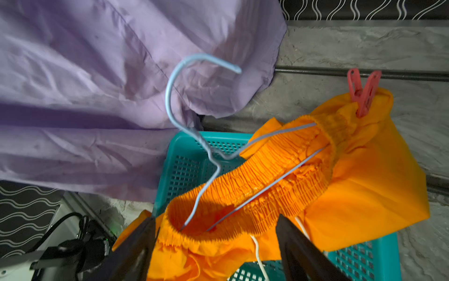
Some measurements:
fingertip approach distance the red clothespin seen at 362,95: 120 millimetres
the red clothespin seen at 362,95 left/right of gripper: right
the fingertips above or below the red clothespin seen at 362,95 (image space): below
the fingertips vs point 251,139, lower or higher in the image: lower
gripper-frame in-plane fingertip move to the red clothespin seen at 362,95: right: 165 millimetres, up: 48 millimetres
